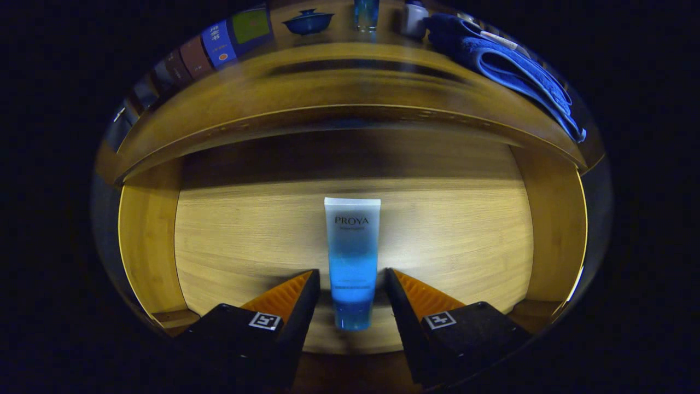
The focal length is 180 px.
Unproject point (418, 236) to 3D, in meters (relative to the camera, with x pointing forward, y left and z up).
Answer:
(0.149, -0.057, -0.032)

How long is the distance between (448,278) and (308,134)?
8.55 inches

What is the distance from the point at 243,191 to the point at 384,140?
0.507 feet

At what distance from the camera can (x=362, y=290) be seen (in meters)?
0.12

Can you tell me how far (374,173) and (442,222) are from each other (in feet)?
0.27

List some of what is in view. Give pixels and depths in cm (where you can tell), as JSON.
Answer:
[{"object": "blue-and-white tube", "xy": [352, 246]}, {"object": "dark blue lidded bowl", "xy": [308, 21]}, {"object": "pulled-out drawer", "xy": [448, 230], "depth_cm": 15.0}, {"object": "white bottle", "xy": [416, 19]}, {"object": "folded blue towel", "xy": [508, 59]}, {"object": "blue glass", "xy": [365, 13]}]

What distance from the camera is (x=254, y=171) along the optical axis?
6.33 inches

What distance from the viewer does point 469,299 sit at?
13.6 cm

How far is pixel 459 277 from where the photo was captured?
14.1cm

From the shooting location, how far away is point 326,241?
14.9cm

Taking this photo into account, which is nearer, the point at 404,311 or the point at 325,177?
the point at 404,311

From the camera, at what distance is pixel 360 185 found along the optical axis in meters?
0.16

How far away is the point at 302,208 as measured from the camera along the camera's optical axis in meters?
0.15

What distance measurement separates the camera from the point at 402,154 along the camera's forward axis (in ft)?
0.54

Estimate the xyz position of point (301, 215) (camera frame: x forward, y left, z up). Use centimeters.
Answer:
(15.3, 4.6, -1.2)

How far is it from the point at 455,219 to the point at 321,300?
0.15 m

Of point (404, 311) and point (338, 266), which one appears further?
point (338, 266)

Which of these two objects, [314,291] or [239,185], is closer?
[314,291]
